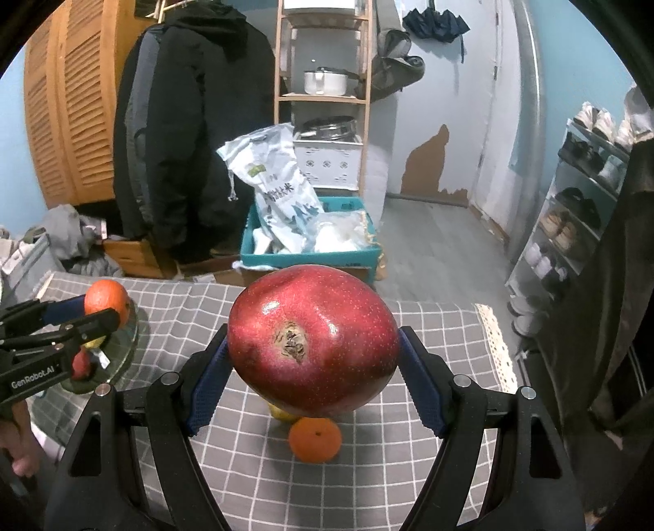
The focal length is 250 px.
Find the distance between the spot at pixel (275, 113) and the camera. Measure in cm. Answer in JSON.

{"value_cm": 69.1}

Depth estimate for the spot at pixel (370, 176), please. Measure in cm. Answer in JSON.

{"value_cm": 113.1}

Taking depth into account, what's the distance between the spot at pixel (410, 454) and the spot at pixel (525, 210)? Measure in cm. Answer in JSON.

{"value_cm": 138.7}

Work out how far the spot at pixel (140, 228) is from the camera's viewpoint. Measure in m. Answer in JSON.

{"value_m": 0.679}

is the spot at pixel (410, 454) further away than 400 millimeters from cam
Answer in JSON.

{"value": false}

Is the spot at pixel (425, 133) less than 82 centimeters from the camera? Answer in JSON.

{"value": false}

